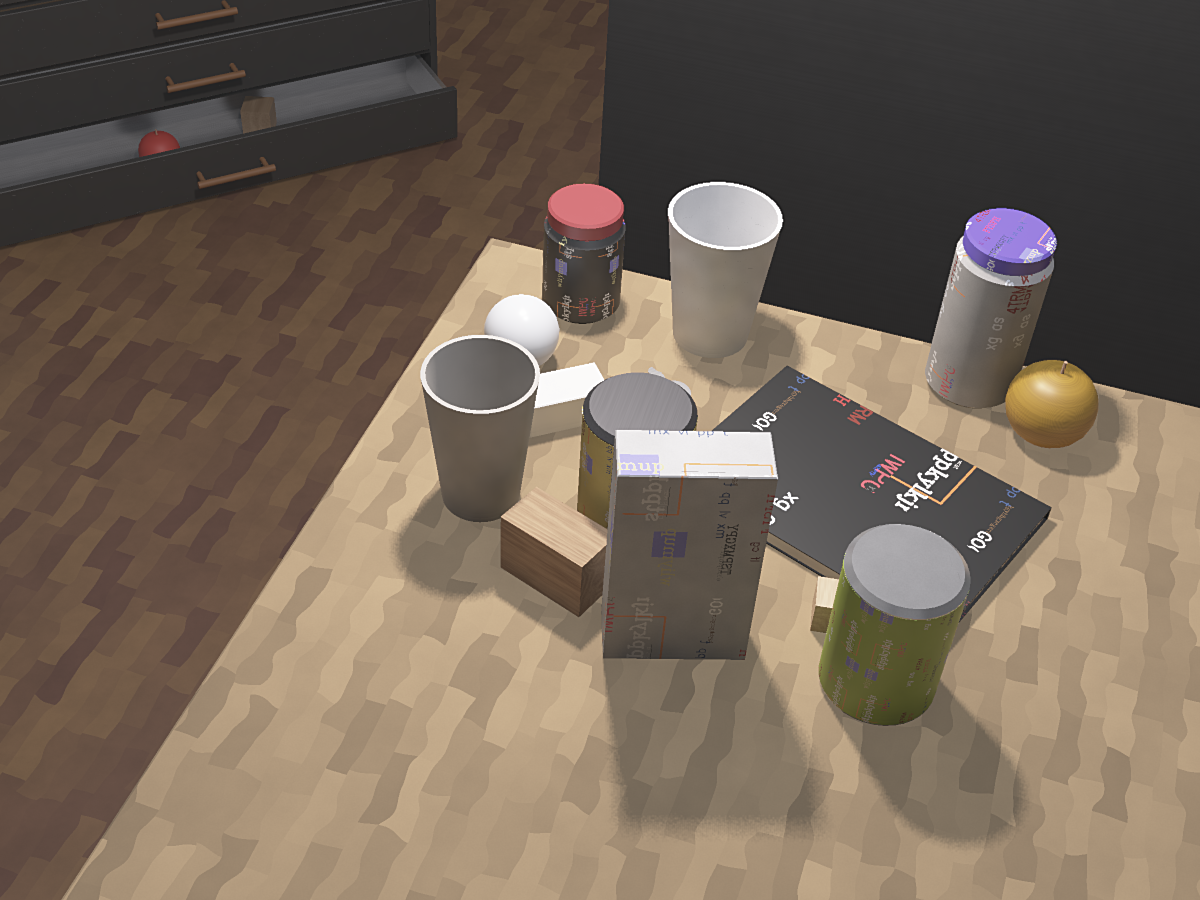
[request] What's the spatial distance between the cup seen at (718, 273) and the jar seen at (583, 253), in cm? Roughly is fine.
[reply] About 11 centimetres
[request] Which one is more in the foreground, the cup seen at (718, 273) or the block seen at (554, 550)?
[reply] The block
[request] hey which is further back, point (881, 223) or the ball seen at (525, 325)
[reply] Point (881, 223)
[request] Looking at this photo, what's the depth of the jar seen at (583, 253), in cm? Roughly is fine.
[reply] About 117 centimetres
